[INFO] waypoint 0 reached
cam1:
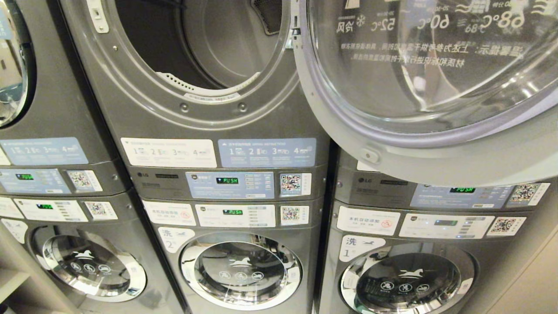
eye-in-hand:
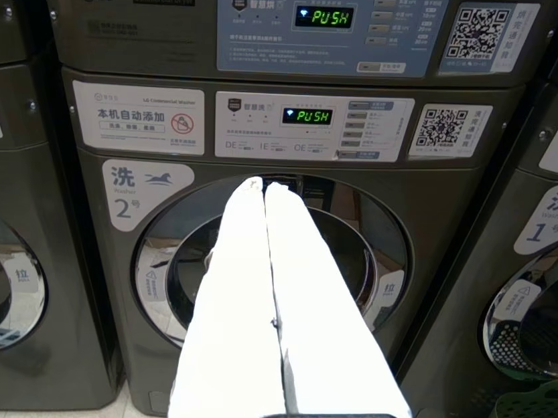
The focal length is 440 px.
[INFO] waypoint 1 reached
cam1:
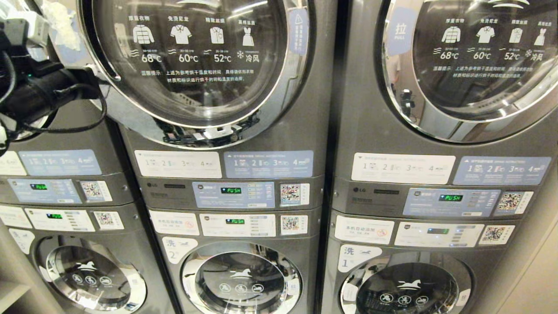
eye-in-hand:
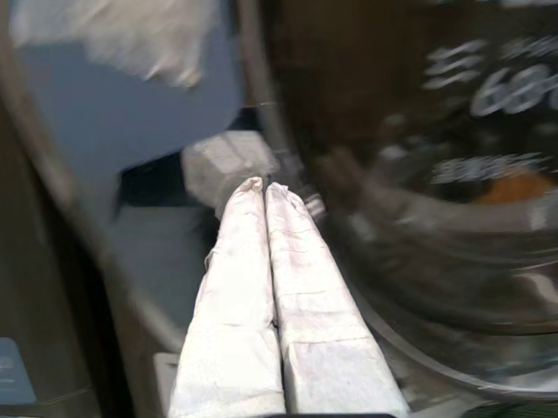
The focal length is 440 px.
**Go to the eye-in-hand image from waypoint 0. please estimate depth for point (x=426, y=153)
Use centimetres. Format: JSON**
{"answer_cm": 71.9}

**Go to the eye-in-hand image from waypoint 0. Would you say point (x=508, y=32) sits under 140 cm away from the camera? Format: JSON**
{"answer": true}

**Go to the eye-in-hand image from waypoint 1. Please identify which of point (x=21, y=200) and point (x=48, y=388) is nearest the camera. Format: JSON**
{"answer": "point (x=21, y=200)"}

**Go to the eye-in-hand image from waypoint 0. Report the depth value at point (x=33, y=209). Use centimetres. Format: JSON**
{"answer_cm": 74.3}

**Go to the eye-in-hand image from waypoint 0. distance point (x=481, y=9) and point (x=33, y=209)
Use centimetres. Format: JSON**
{"answer_cm": 74.5}

